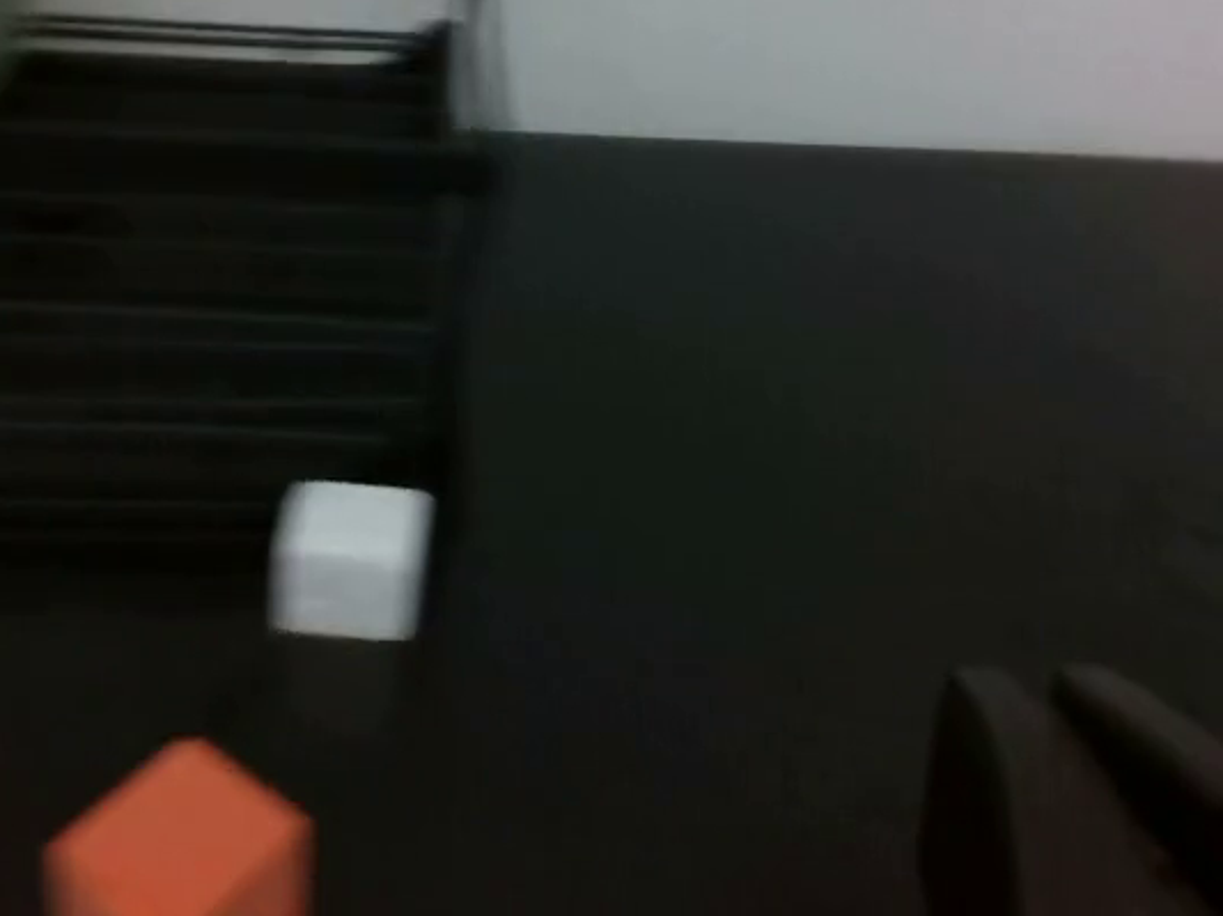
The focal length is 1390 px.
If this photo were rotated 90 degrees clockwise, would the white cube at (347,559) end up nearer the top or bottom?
Top

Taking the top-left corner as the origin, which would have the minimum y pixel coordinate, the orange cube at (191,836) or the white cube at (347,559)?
The white cube

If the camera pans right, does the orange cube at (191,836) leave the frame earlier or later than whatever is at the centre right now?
Earlier

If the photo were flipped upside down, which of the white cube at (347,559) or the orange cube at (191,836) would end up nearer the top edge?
The orange cube

